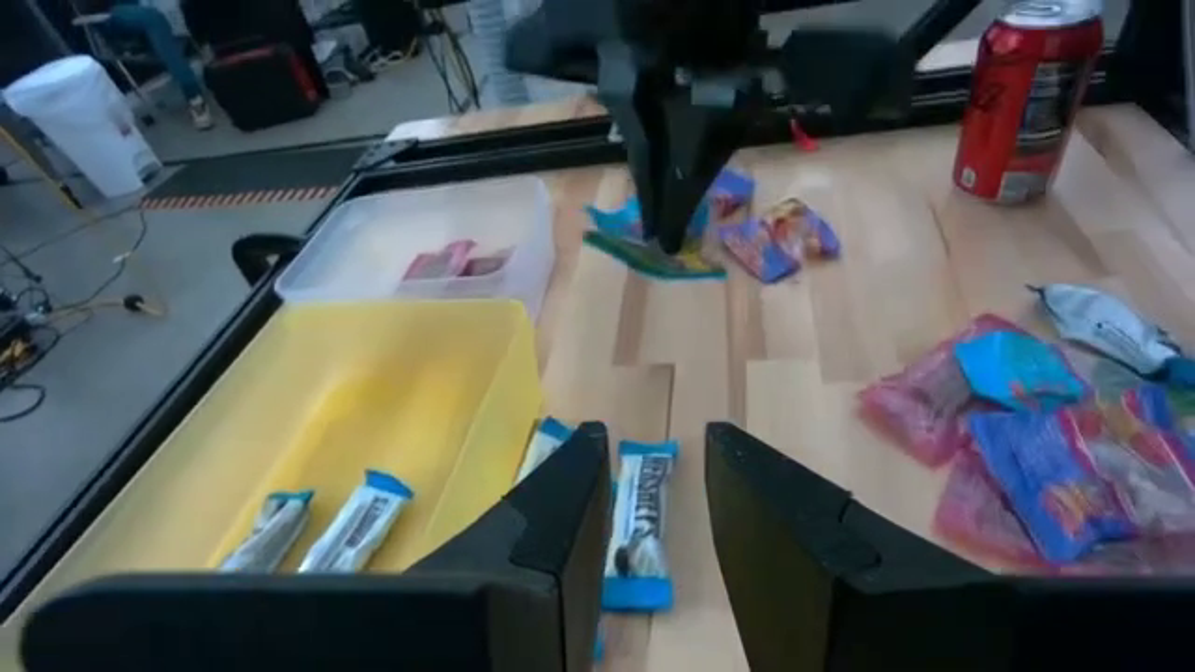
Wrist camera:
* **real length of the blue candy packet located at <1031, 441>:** 67 mm.
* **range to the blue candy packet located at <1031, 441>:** 281 mm.
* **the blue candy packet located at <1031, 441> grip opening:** 41 mm.
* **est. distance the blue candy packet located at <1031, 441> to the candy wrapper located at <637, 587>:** 196 mm.
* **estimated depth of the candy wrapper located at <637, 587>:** 274 mm.
